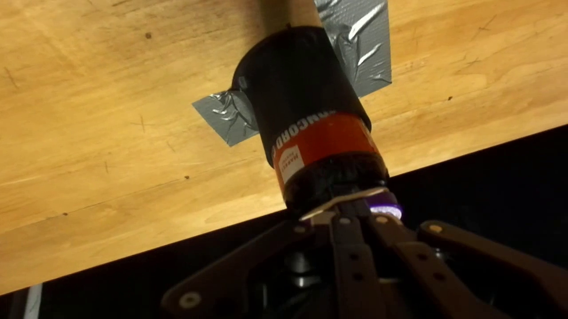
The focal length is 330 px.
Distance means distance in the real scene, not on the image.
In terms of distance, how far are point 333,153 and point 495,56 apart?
243mm

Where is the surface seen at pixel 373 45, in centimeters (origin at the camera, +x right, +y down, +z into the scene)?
(7.1, -9.4, 26.3)

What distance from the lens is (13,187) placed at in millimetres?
295

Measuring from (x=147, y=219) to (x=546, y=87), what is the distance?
0.503 meters

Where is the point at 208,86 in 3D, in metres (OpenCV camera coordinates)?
(-0.060, -0.059, 0.255)

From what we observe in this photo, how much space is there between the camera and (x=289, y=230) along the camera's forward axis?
118 millimetres

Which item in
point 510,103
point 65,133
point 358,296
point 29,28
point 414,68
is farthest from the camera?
point 510,103

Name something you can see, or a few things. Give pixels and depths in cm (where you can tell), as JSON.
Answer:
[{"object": "black round holder", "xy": [302, 84], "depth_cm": 20.8}, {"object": "thin tan rubber band", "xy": [347, 199]}]

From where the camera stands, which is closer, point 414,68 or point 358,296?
point 358,296

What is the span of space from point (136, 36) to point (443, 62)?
0.858 feet

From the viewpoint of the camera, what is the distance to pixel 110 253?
0.449 meters

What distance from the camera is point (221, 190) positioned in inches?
15.43

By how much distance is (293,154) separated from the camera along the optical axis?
19.0cm

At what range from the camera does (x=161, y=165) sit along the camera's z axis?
32.2 centimetres

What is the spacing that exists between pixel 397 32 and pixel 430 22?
0.028 m

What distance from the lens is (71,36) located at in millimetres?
196

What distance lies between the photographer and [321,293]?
0.093 metres

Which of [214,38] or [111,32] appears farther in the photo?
[214,38]
